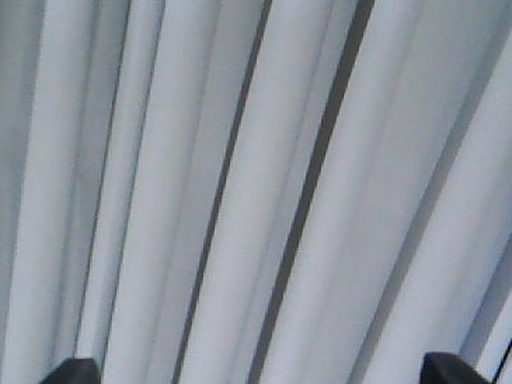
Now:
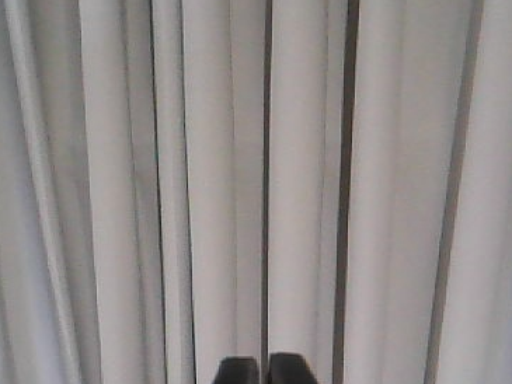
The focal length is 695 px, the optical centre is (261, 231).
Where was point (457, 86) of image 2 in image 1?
[433, 164]
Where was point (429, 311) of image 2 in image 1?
[349, 372]
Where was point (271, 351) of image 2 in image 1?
[182, 381]
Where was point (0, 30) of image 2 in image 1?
out of view
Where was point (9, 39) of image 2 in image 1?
out of view
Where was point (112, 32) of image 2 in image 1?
[80, 33]
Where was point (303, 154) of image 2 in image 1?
[258, 204]
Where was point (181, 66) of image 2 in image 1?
[148, 85]
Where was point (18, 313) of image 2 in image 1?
out of view
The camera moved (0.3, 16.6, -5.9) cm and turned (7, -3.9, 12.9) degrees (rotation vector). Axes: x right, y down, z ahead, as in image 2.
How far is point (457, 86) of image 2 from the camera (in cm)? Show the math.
Match in image 1: (433, 164)
Lens distortion: small
Corrected for the turn = (433, 164) rotated by (-7, 3.9, -12.9) degrees = (472, 206)
Shift in y = 206 - 86 = 120 px
Pixels from centre = 206 - 231 = -25 px
Depth = (focal length * move down - pixels from centre * move ahead) / shift = (695 * 16.6 - (-25) * (-5.9)) / 120 = (11537 - 147.5) / 120 = 11389.5 / 120 = 94.9 cm
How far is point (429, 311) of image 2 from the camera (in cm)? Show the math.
Match in image 1: (349, 372)
Lens distortion: small
Corrected for the turn = (349, 372) rotated by (-7, 3.9, -12.9) degrees = (441, 435)
Shift in y = 435 - 311 = 124 px
Pixels from centre = 435 - 231 = 204 px
Depth = (focal length * move down - pixels from centre * move ahead) / shift = (695 * 16.6 - 204 * (-5.9)) / 124 = (11537 - (-1203.6)) / 124 = 12740.6 / 124 = 102.7 cm
